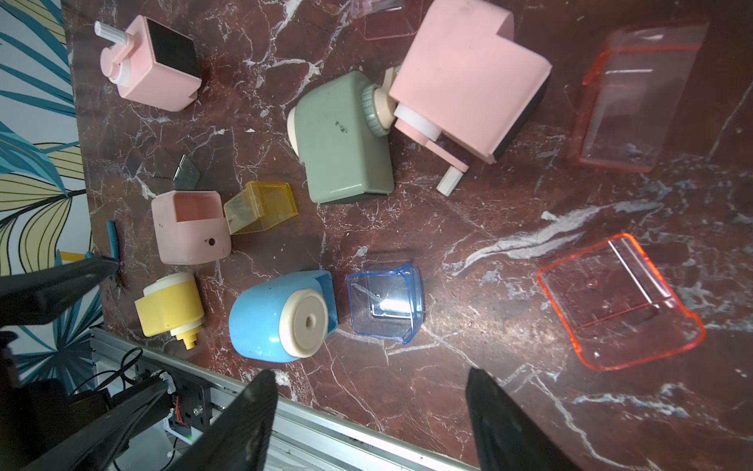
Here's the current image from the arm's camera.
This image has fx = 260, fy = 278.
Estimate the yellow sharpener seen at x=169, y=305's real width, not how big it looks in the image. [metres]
0.09 metres
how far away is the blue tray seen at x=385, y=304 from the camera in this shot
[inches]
10 inches
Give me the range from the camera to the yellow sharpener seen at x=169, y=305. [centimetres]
34 centimetres
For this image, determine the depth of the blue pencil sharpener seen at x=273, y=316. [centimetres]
20 centimetres
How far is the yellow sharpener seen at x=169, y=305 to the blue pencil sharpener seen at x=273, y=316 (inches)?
9 inches
